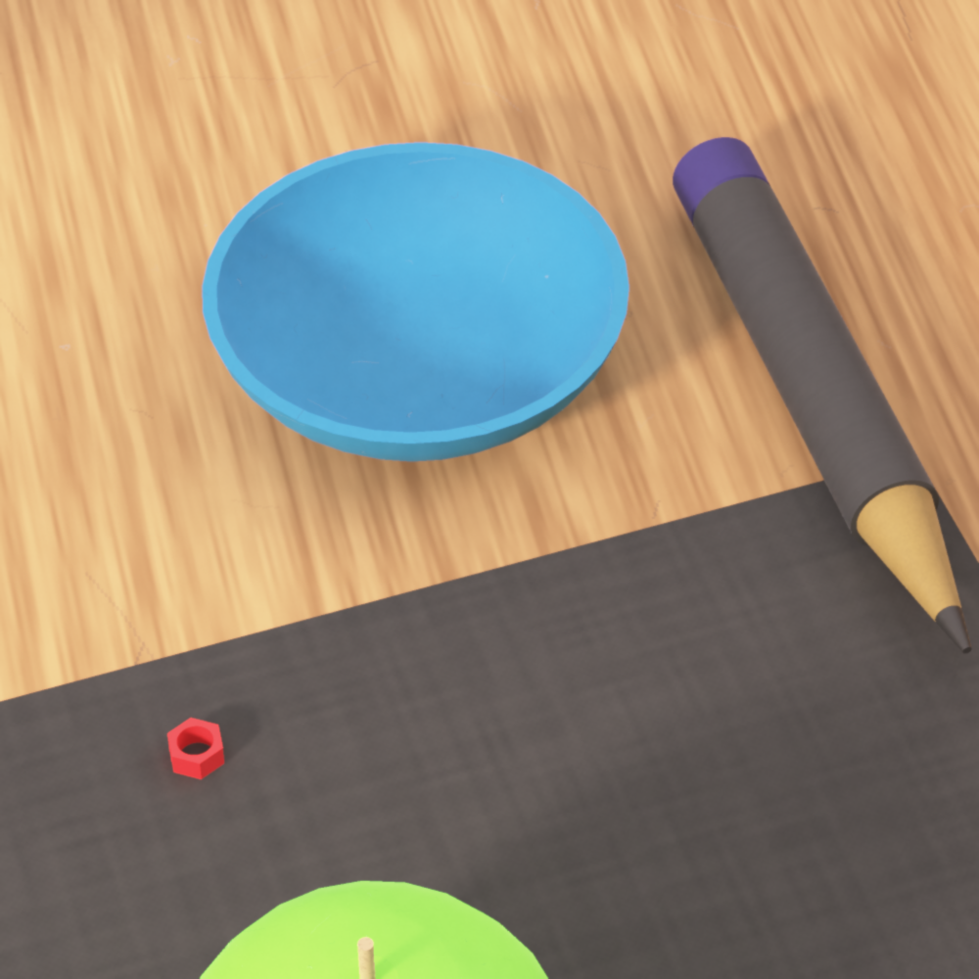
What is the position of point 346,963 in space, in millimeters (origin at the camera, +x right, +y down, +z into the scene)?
(-23, 75, 545)

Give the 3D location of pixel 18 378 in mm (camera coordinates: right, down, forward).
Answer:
(-98, -23, 718)

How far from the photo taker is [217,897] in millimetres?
629

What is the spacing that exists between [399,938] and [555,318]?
0.663ft

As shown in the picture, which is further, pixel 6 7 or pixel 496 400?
pixel 6 7

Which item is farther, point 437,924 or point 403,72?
point 403,72

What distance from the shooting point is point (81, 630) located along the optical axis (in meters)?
0.67

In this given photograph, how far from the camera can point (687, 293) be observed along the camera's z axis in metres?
0.73

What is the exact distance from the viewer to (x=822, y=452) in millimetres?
685

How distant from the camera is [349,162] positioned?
28.63 inches

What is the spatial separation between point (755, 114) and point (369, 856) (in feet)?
0.72

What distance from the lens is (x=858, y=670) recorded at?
0.66 meters

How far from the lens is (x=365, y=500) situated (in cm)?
69.4

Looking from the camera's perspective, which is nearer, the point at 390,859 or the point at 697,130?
the point at 390,859

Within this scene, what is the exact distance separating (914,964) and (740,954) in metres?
0.03

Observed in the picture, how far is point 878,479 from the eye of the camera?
672 millimetres
